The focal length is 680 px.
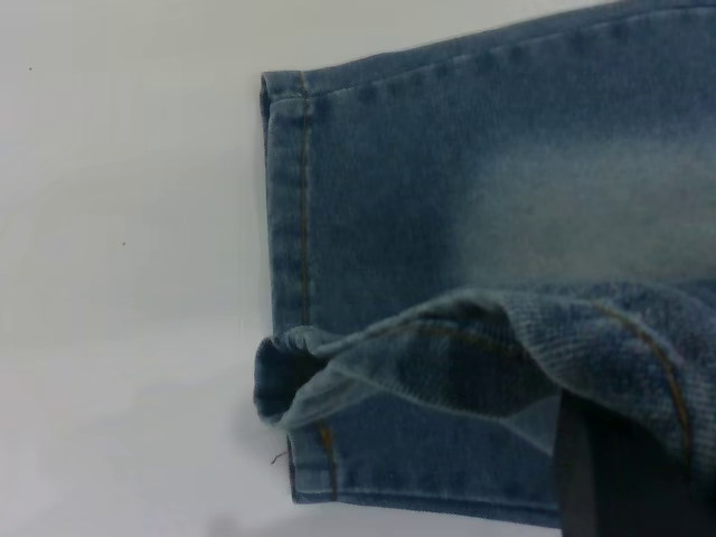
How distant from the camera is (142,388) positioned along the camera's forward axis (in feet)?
0.928

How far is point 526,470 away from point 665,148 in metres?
0.160

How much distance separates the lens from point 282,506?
0.896ft

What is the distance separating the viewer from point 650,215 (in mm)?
307

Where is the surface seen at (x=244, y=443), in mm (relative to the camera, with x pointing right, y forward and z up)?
(-49, 279, -68)

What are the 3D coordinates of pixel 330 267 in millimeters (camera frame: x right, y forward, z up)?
(-15, 297, 4)

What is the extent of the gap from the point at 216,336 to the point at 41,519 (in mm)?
96

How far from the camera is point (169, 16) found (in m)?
0.331

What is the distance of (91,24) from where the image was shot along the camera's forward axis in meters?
0.328

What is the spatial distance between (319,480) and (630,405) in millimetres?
182

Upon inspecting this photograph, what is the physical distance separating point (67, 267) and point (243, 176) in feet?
0.277

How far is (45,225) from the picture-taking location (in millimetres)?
300

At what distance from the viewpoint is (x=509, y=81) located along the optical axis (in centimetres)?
32.2

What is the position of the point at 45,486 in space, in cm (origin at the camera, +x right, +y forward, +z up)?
(-12.5, 27.1, -8.2)

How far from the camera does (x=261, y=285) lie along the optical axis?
0.974 ft

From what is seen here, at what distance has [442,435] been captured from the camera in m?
0.280

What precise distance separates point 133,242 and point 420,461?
0.504ft

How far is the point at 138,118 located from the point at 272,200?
0.244 feet
